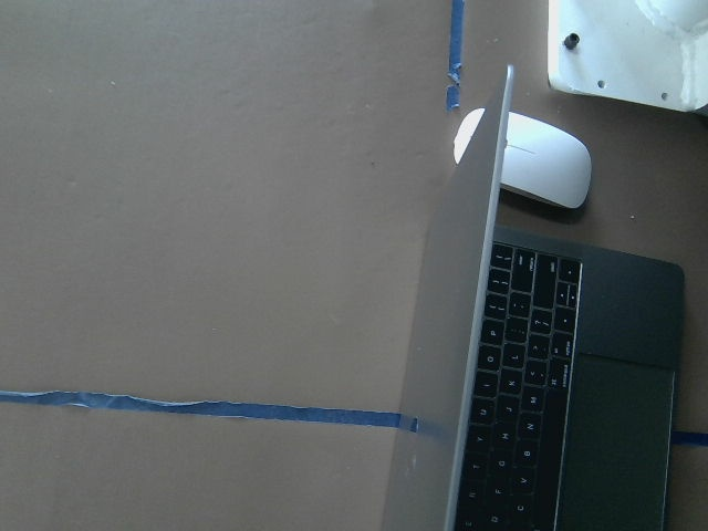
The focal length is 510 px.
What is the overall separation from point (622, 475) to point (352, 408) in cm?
20.6

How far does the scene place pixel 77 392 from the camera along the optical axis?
32.6 cm

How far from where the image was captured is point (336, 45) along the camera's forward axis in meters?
0.389

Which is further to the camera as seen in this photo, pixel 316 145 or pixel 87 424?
pixel 316 145

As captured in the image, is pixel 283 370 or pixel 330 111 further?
pixel 330 111

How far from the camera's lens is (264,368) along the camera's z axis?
349 millimetres

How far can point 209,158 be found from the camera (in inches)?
14.19

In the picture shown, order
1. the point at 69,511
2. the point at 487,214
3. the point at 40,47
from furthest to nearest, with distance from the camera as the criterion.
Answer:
the point at 40,47, the point at 69,511, the point at 487,214

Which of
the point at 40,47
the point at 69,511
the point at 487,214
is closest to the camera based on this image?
the point at 487,214

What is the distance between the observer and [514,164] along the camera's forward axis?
37.5 cm

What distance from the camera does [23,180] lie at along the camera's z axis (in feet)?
1.104

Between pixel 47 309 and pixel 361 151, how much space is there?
0.779 ft

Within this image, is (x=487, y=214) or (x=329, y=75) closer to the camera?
(x=487, y=214)

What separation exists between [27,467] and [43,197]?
0.171 m

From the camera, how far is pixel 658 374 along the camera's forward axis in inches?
15.45

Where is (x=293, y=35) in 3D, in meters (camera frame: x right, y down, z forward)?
(-0.045, -0.174, 0.384)

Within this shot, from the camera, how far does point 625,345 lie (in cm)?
39.0

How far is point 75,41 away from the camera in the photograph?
354 millimetres

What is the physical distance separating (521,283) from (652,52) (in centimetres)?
23.6

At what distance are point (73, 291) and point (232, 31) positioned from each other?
21.4 cm

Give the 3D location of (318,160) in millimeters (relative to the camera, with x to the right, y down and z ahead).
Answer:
(-27, -78, 375)

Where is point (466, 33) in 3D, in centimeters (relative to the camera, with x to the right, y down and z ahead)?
(8.9, -18.7, 41.1)
